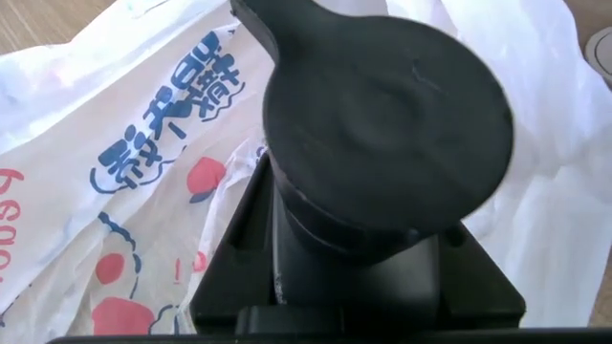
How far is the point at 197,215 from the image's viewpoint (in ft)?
0.613

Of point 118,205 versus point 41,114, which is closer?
point 41,114

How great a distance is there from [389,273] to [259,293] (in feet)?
0.093

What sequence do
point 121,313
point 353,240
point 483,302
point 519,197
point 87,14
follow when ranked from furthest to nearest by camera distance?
point 87,14
point 121,313
point 519,197
point 483,302
point 353,240

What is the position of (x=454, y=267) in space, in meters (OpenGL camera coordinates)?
(0.037, -0.024, -0.077)

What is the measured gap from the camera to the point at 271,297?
0.069 m

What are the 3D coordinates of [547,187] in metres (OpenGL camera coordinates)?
(0.095, -0.007, -0.121)

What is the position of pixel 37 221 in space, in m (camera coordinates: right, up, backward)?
(-0.141, -0.027, -0.164)

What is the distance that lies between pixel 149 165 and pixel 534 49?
0.187m

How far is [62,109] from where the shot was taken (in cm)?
14.7

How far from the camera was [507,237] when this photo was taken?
12.6 cm

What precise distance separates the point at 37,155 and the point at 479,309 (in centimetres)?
19.3

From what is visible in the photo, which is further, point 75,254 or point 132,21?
point 75,254

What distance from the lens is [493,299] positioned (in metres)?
0.070

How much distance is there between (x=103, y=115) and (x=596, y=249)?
0.691ft

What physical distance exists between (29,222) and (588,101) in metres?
0.258

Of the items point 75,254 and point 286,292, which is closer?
point 286,292

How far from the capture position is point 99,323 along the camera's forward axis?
0.549ft

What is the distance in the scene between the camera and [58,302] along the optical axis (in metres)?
0.166

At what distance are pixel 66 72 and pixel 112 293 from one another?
0.388 feet

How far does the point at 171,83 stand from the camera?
160mm

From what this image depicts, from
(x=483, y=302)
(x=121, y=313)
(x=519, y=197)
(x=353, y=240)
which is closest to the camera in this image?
(x=353, y=240)

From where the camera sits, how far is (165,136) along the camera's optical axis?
0.170m
